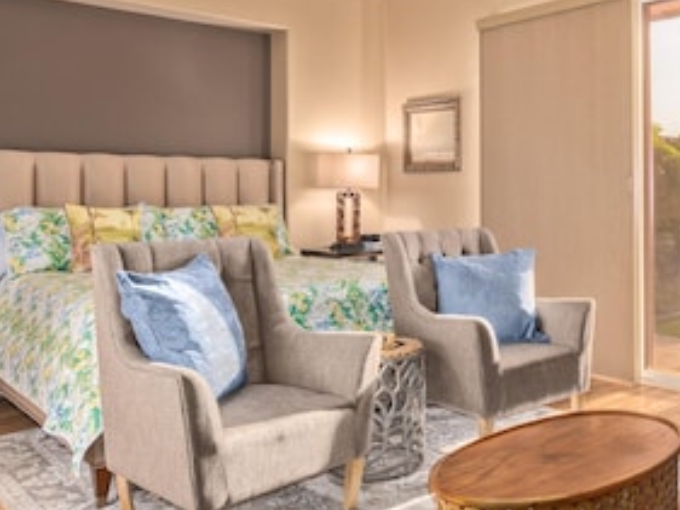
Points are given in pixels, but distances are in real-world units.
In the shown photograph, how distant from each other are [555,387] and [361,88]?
3494 mm

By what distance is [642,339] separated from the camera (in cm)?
456

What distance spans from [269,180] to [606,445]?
153 inches

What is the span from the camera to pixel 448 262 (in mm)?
3691

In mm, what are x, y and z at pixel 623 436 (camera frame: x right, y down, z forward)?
(926, 590, 2523)

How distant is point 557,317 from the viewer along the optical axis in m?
3.68

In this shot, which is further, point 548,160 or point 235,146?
point 235,146

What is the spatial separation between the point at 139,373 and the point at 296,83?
3800 millimetres

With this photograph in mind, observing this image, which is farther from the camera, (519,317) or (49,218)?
(49,218)

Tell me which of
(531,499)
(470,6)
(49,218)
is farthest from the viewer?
(470,6)

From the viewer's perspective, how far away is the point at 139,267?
294 centimetres

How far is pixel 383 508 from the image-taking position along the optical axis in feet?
9.48

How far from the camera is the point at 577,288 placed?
4869mm

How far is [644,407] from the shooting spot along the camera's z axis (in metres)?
4.09

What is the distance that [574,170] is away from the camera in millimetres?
4813

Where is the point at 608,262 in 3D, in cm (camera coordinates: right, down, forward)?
(164, 5, 466)

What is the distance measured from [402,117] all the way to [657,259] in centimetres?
224

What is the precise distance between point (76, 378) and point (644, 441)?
2.01 m

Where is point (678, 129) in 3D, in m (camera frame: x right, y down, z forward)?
(2.23, -0.82, 4.90)

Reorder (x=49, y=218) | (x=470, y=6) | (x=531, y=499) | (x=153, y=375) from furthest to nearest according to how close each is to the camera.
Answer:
(x=470, y=6)
(x=49, y=218)
(x=153, y=375)
(x=531, y=499)

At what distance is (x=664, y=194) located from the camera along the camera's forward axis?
5.06 m

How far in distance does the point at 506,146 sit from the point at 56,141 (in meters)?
2.88

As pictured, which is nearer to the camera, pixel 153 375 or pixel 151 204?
pixel 153 375
